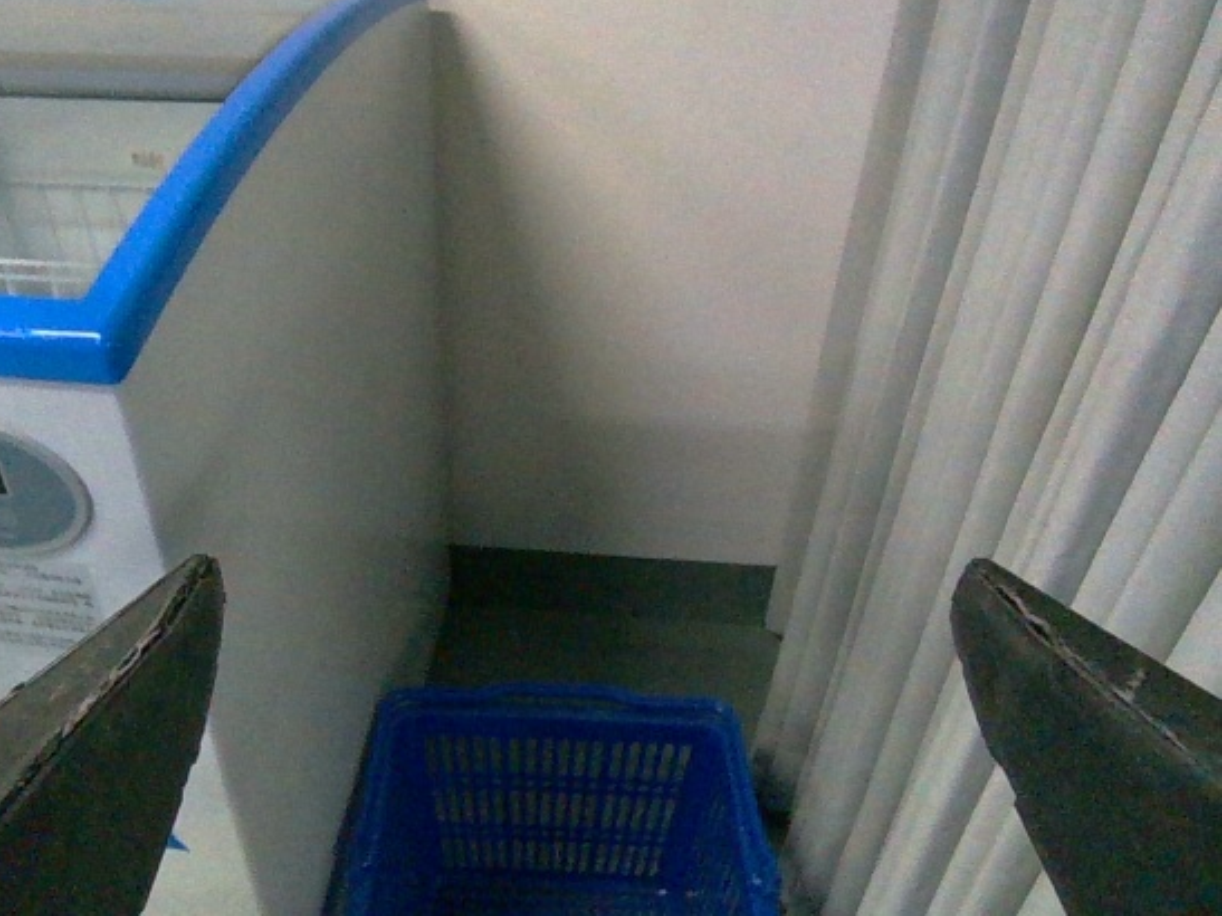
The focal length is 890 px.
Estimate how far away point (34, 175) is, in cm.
81.5
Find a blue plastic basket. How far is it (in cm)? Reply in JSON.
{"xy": [514, 798], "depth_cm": 84.1}
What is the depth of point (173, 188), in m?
0.403
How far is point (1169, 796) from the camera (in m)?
0.071
